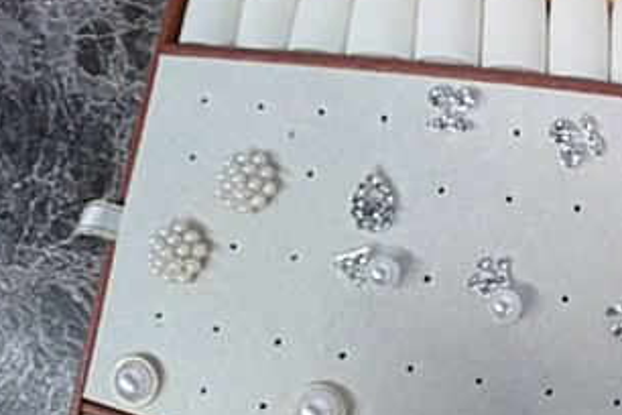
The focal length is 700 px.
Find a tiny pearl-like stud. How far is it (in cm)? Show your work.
Pixel: (135, 377)
Edge pixels: (136, 354), (136, 405)
Size in the image = 405 − 354 = 51 px
True size ≈ 1.2 cm
Depth = focal length × true size ÷ size in the image = 700 × 1.2 ÷ 51 = 16.5 cm
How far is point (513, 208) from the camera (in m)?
0.13
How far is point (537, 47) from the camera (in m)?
0.14
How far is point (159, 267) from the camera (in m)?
0.16
